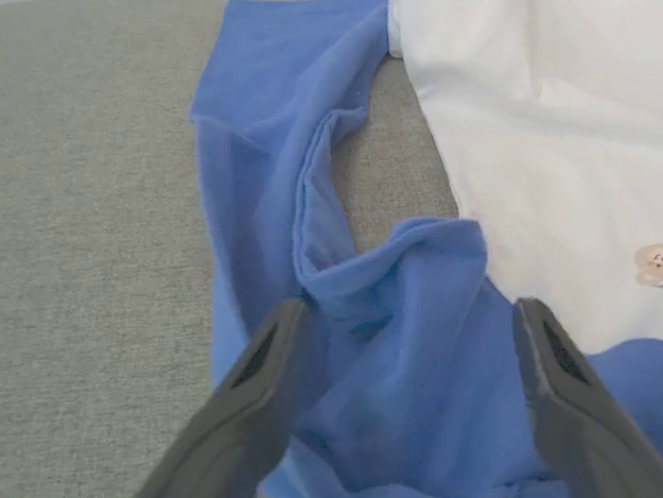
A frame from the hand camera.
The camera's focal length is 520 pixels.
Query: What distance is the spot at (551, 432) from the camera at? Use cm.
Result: About 7.8 centimeters
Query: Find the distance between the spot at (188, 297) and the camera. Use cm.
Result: About 19.9 centimeters
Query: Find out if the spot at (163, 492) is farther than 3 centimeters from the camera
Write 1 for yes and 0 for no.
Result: 1
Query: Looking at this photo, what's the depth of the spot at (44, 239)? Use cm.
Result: About 23.0 centimeters
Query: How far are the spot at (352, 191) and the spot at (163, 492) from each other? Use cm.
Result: About 16.2 centimeters
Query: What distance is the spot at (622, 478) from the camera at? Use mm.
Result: About 61 millimeters
